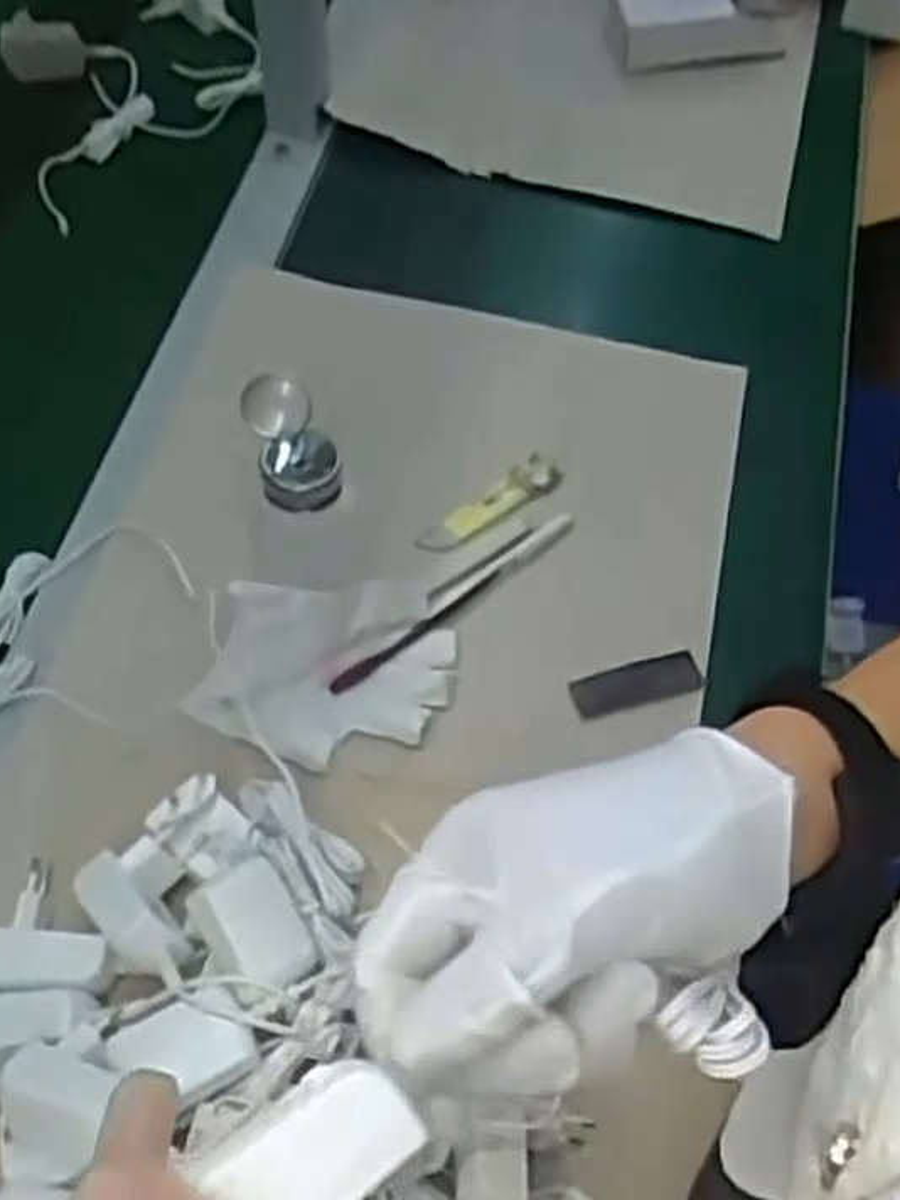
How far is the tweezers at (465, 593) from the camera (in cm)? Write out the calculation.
Edge pixels: (328, 686), (565, 515)
True size across the line of sight ≈ 16.8 cm
Size in pixels = √((565 - 328)² + (686 - 515)²) = 292 px
Focal length ≈ 1230 px
Depth = focal length × true size / size in pixels = 1230 × 16.8 / 292 = 70.8 cm
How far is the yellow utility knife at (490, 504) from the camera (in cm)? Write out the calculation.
Edge pixels: (420, 547), (556, 464)
True size across the line of sight ≈ 9.8 cm
Size in pixels = √((556 - 420)² + (547 - 464)²) = 159 px
Depth = focal length × true size / size in pixels = 1230 × 9.8 / 159 = 75.8 cm
